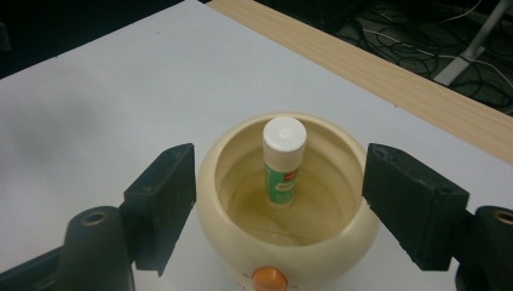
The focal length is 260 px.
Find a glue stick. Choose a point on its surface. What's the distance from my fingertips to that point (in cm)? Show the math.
Where the fingertips would meet: pixel (276, 160), depth ≈ 11.2 cm
Glue stick: pixel (283, 130), depth ≈ 15.3 cm
Forward = object depth − fingertip depth = 15.3 − 11.2 = 4.1 cm
Right of the fingertips ≈ 0.7 cm
Down from the fingertips ≈ -1.5 cm
Distance = √(forward² + right² + down²) = √(4.1² + 0.7² + (-1.5)²) = 4.4 cm
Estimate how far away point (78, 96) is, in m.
0.329
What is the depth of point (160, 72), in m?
0.351
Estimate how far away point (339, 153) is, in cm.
15.8
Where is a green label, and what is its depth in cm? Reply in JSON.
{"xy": [280, 181], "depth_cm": 17.5}
